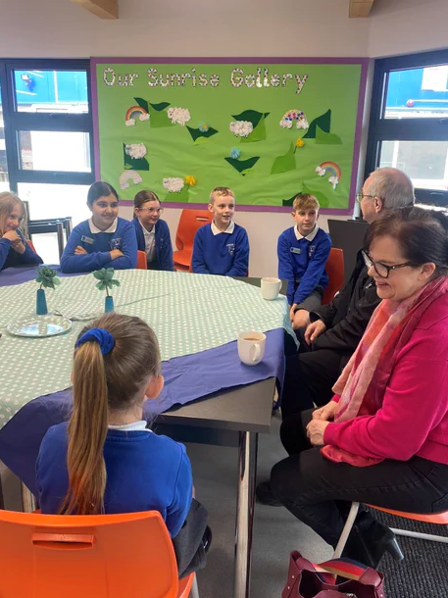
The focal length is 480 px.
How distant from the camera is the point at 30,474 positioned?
1.25 metres

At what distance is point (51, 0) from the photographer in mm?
4169

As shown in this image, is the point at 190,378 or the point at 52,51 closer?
the point at 190,378

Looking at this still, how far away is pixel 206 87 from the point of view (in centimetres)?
411

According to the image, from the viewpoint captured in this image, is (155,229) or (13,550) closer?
(13,550)

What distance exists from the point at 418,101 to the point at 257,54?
1.37 metres

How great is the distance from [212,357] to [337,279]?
1.58m

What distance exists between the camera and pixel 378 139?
13.2 feet

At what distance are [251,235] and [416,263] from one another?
10.5ft

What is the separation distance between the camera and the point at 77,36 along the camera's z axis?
4.22 metres

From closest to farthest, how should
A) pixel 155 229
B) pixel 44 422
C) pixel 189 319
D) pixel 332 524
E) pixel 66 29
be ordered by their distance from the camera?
pixel 44 422, pixel 332 524, pixel 189 319, pixel 155 229, pixel 66 29

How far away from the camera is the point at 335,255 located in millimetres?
2822

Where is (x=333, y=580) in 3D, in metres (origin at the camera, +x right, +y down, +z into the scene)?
(0.28, 0.71, 1.20)

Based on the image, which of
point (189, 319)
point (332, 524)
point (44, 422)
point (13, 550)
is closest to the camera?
point (13, 550)

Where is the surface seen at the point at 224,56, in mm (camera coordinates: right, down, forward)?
(9, -2048, 4019)

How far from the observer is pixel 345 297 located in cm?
217

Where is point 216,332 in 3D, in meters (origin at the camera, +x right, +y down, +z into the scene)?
(-0.03, 0.12, 1.63)

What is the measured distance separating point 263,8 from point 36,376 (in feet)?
12.3

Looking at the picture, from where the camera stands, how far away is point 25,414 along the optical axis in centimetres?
117

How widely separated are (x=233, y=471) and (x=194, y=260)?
1.48 meters

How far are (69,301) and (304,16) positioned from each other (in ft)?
10.6

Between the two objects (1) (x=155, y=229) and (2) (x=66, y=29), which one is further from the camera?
(2) (x=66, y=29)

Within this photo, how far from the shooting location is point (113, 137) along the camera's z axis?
438cm
